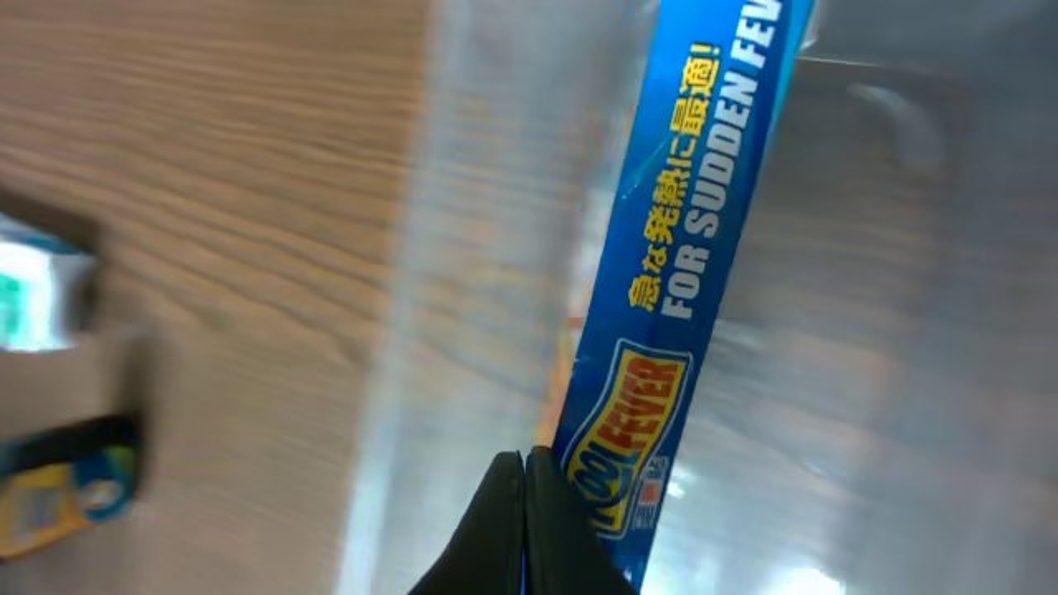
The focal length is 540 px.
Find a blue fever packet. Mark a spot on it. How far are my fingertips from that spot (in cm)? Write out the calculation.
Where the fingertips would meet: at (523, 492), depth ≈ 9.5 cm
Blue fever packet: at (724, 47), depth ≈ 8.3 cm
Forward = object depth - fingertip depth = 8.3 - 9.5 = -1.2 cm
Right of the fingertips ≈ 3.1 cm
Down from the fingertips ≈ -7.4 cm
Straight-line distance = √(forward² + right² + down²) = √((-1.2)² + 3.1² + (-7.4)²) = 8.1 cm
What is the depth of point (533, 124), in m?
0.20
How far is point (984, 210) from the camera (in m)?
0.16
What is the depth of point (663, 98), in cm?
8.5
